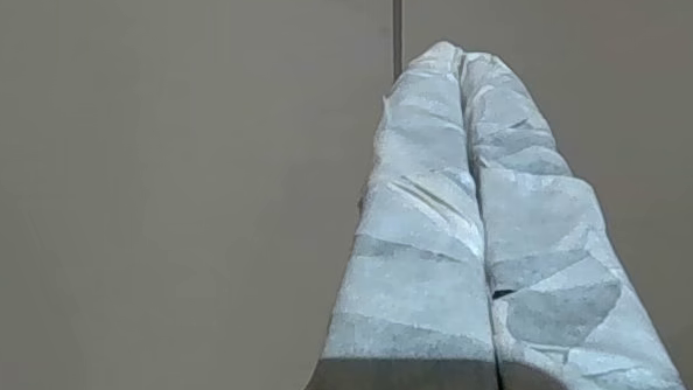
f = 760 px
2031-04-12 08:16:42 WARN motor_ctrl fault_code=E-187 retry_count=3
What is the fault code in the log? The fault code in the log is E-187.
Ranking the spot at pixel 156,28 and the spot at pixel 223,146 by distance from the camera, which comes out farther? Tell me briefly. The more distant is the spot at pixel 223,146.
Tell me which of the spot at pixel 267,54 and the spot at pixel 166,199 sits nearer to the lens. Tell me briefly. The spot at pixel 267,54, I think.
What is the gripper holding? Nothing that can be seen
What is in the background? The background is a plain grey-beige surface with a thin, dark vertical seam.
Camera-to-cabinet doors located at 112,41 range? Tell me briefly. 411 mm.
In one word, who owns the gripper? I can't tell who owns it from the photo.
